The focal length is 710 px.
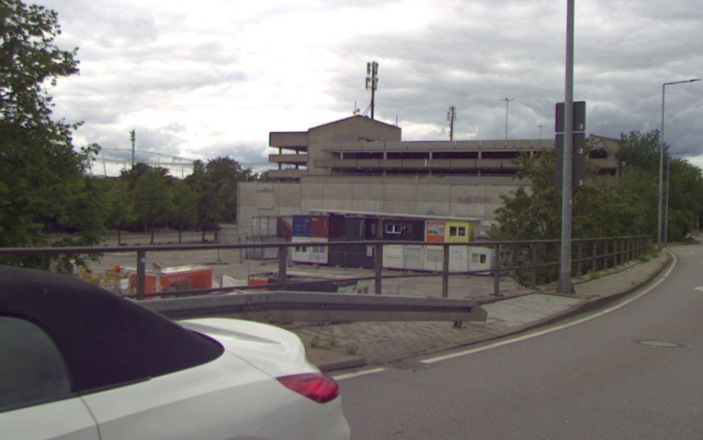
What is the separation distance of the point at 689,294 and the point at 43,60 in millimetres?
16587

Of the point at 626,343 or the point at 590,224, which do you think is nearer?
the point at 626,343

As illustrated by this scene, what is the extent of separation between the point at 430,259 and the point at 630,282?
2426 inches

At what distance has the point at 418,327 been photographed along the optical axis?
971cm

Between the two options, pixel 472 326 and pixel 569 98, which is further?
pixel 569 98

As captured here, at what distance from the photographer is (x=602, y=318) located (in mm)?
12167

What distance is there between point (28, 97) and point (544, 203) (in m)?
22.6

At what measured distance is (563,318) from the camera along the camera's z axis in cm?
1218

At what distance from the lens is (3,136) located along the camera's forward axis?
56.0 ft

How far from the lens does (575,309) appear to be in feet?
42.7

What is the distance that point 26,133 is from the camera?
1781 cm

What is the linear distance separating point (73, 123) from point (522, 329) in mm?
14339

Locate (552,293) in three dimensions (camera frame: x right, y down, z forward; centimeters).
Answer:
(397, 140, 1450)

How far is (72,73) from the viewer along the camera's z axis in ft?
58.4

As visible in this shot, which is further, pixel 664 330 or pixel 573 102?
pixel 573 102

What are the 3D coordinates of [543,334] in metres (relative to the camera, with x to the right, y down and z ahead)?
(2.63, 1.53, 10.07)

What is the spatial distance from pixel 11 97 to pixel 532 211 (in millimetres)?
23082

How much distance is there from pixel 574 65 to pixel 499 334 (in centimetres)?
708

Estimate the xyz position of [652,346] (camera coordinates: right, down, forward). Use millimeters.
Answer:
(3755, 1541, 9300)

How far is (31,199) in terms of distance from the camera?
625 inches

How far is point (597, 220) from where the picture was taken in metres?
32.9

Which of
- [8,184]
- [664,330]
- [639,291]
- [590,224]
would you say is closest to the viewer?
[664,330]

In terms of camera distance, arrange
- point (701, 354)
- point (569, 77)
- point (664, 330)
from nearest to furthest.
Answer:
point (701, 354), point (664, 330), point (569, 77)
